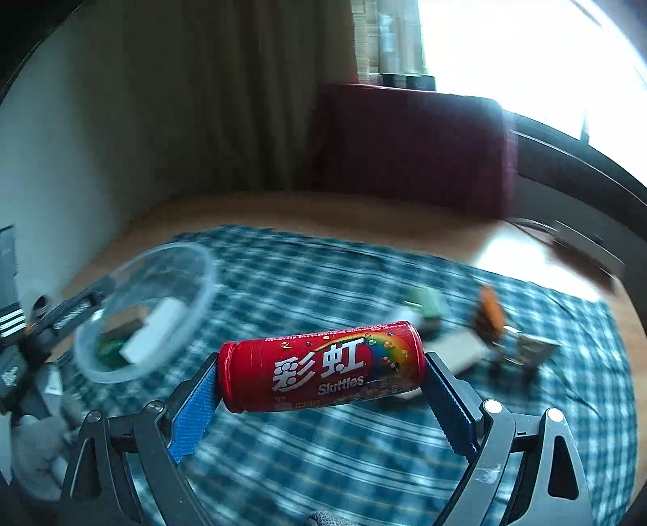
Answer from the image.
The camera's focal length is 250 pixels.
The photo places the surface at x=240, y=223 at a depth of 0.409 m.
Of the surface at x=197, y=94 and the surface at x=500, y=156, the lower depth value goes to the surface at x=500, y=156.
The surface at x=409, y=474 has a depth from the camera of 0.128 m.
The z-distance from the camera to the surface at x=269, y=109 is 0.550 m.
